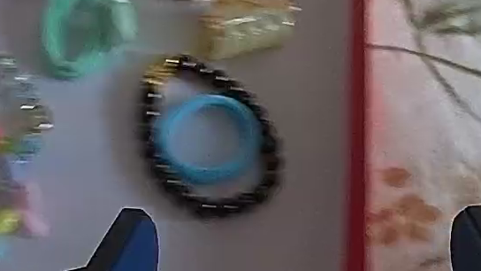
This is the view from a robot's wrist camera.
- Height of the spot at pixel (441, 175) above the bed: 0.0 inches.
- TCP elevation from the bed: 2.7 inches.
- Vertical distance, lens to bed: 7.5 inches.
